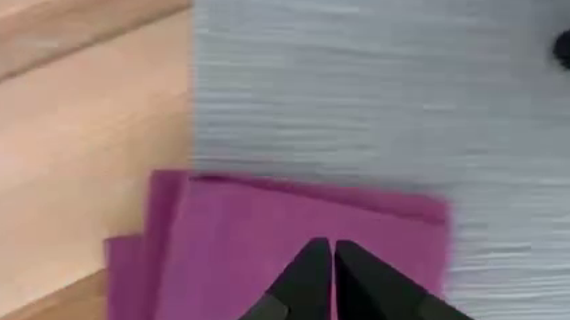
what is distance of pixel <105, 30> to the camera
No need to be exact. I'd say 15 centimeters.
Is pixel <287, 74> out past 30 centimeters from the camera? Nope
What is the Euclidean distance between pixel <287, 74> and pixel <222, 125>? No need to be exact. 3 centimeters
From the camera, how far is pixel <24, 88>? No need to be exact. That's 15 centimeters.
